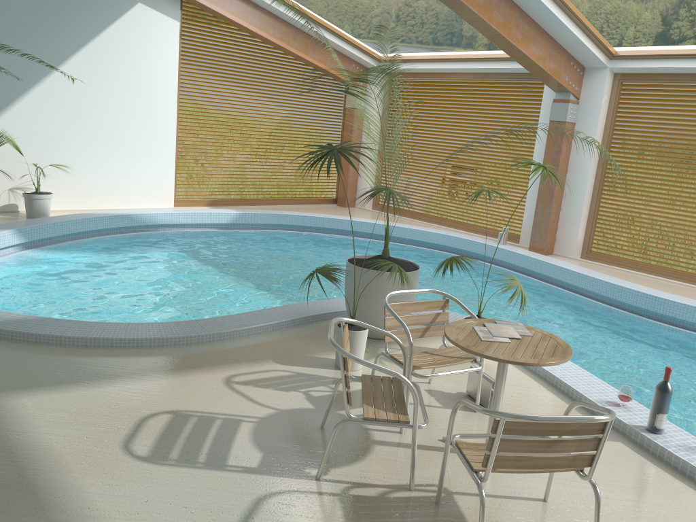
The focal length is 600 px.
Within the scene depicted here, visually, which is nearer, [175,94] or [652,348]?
[652,348]

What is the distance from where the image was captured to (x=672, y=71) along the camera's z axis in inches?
348

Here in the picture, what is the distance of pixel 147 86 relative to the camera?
1032 cm

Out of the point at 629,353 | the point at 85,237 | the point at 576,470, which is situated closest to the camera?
the point at 576,470

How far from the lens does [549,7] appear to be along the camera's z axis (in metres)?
7.92

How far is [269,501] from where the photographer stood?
2.91m

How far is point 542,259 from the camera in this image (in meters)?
9.26

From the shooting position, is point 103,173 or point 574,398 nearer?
point 574,398

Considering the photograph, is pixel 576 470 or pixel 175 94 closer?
pixel 576 470

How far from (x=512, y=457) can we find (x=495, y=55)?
945 centimetres

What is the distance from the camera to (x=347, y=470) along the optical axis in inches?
127

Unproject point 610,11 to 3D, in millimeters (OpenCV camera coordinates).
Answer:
(6826, -6490, 15704)

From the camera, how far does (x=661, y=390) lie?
377cm

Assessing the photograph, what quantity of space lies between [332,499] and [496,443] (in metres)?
0.93

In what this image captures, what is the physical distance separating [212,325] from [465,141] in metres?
8.33

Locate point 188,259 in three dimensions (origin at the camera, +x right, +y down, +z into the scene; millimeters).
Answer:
(-2253, -14, 8519)

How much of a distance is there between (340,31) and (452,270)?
842 centimetres

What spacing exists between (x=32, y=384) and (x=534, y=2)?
7.30 metres

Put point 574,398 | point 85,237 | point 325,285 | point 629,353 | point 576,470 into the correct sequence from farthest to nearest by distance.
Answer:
point 85,237, point 325,285, point 629,353, point 574,398, point 576,470

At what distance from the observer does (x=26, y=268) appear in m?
7.34

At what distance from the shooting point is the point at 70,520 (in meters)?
2.64

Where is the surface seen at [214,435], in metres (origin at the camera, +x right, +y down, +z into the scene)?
(-0.77, 1.00, 3.45)

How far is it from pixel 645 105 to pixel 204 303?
7.45 metres
